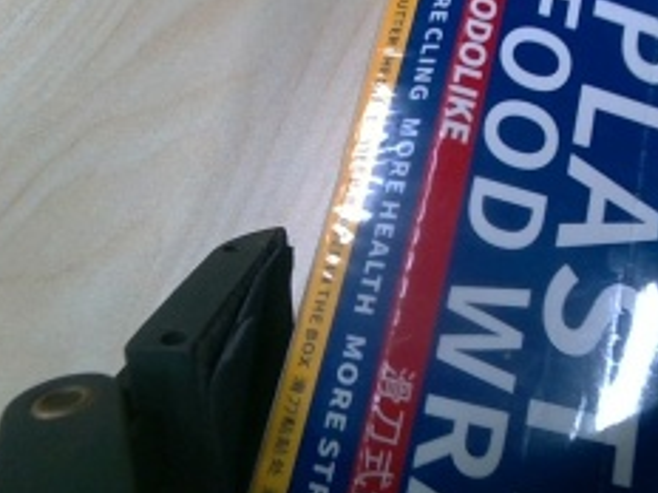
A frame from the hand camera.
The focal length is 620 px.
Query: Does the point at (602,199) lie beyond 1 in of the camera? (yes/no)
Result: yes
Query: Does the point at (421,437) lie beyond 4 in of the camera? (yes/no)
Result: no
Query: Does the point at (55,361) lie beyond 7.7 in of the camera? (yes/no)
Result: no
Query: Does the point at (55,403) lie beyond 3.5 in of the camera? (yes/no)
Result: no
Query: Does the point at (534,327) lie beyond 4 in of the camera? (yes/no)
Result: no
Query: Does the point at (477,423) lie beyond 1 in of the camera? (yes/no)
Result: yes
